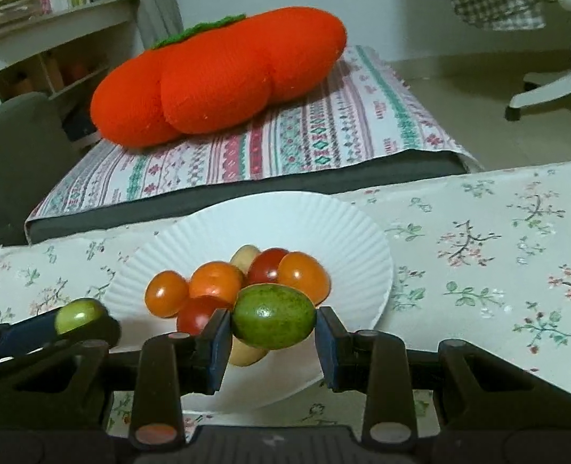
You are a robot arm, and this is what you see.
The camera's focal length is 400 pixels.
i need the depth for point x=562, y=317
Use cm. 21.2 cm
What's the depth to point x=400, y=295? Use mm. 273 mm
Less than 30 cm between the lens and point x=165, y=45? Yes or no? no
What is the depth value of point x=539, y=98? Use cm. 104.7 cm
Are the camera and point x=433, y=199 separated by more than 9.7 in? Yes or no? yes
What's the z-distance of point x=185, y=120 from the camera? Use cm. 40.7 cm
